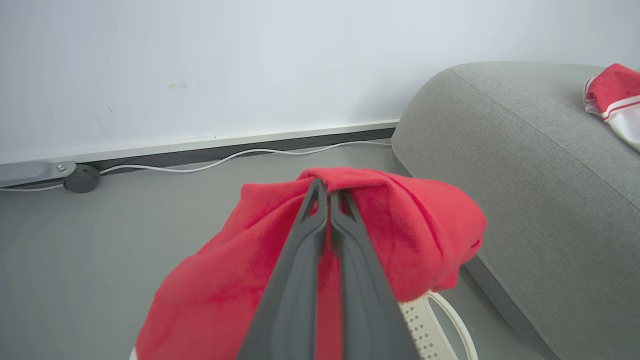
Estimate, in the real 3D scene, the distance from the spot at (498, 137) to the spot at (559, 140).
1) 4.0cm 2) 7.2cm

2

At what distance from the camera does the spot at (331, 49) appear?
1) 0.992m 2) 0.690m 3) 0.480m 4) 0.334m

3

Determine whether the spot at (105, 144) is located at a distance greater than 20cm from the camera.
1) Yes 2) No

1

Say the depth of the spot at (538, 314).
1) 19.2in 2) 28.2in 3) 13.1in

3

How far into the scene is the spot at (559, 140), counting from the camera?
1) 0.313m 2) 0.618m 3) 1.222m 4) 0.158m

1

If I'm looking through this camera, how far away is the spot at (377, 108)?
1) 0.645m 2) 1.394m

1

